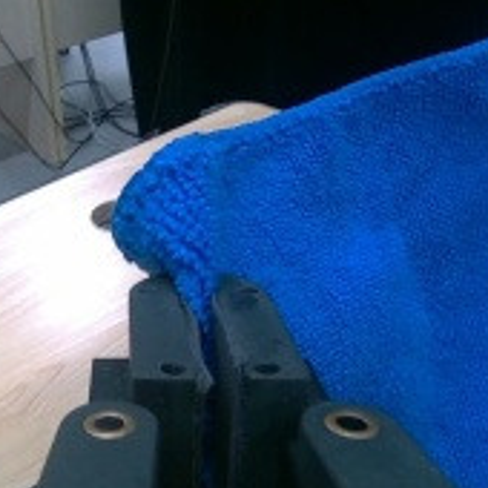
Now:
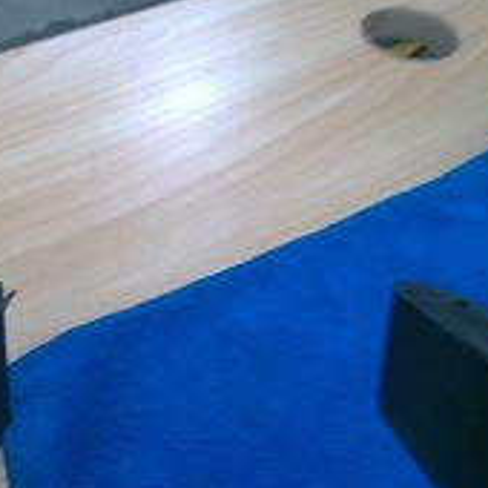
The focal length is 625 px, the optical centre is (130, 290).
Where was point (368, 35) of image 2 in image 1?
[93, 220]
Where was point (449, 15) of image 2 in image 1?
hidden
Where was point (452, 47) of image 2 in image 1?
hidden
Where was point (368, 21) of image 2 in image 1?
[96, 211]
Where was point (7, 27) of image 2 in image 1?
out of view
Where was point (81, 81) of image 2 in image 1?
out of view
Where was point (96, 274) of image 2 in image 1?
out of view
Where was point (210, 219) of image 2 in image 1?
out of view
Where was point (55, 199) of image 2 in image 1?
out of view
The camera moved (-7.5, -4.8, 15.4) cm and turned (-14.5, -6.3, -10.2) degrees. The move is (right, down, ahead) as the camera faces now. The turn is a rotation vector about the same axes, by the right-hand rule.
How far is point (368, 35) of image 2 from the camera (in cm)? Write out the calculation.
In image 1: (93, 220)
Lens distortion: small
Without the rotation = (93, 220) rotated by (14.5, 6.3, 10.2) degrees = (190, 52)
Shift in x = 190 - 368 = -178 px
Pixels from centre = 190 - 130 = 60 px
Depth = (focal length * move right - pixels from centre * move ahead) / shift = (625 * (-7.5) - 60 * 15.4) / (-178) = (-4687.5 - 924) / (-178) = -5611.5 / (-178) = 31.5 cm
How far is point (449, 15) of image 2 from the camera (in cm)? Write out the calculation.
In image 1: hidden, so can't triangulate
Estimated depth: about 32.7 cm
